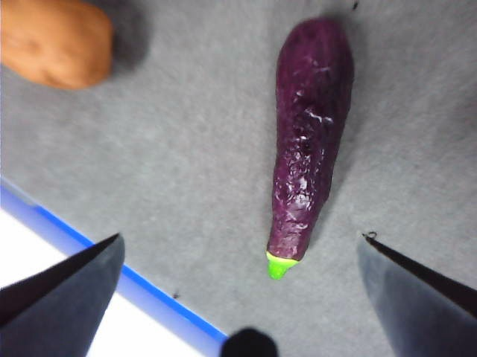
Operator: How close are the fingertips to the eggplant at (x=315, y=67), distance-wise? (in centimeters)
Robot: Around 10 centimeters, I'd say.
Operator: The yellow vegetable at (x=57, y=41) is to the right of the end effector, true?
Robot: No
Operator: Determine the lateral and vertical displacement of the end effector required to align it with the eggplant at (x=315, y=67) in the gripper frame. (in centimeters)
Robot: Go 4 centimeters right and 6 centimeters up.
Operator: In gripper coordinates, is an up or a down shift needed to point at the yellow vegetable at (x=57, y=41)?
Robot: Go up.
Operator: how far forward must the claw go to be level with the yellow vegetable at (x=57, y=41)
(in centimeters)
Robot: Approx. 10 centimeters.
